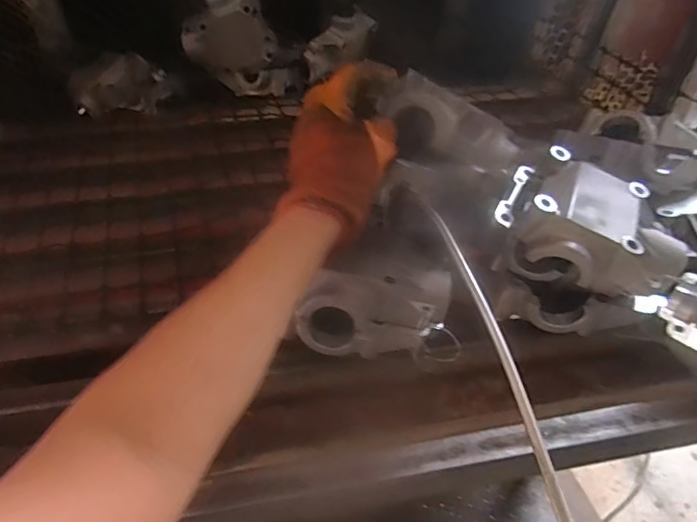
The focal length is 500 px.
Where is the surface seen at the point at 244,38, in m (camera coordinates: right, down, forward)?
(-0.179, -0.379, 0.849)

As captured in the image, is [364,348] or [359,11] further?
[359,11]

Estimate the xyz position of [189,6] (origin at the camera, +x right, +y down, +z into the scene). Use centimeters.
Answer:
(-28.7, -45.7, 89.1)

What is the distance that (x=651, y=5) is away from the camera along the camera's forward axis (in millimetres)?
822

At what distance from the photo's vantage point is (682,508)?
145.7 centimetres

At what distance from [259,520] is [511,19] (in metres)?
1.125

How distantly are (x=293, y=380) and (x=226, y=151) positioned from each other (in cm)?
39.2

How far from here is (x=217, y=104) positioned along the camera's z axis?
2.832 feet

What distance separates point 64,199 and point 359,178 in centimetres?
46.5

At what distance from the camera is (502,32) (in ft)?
3.299

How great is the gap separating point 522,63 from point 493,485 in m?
0.921

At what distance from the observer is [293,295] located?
339 mm

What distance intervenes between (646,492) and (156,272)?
1.572 meters

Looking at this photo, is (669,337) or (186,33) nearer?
(669,337)

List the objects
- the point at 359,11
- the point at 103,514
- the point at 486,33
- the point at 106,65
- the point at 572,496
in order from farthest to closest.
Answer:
1. the point at 572,496
2. the point at 486,33
3. the point at 359,11
4. the point at 106,65
5. the point at 103,514

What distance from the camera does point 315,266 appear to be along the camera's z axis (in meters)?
0.353

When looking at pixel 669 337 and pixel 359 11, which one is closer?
pixel 669 337

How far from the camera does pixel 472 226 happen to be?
0.542 meters

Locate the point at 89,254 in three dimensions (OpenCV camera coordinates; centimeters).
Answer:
(-30.2, -0.7, 55.8)

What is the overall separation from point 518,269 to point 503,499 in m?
0.894

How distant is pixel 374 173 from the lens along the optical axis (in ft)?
1.224

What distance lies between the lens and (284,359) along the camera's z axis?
0.471 m

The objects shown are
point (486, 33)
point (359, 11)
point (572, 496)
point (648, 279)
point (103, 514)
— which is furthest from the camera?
point (572, 496)
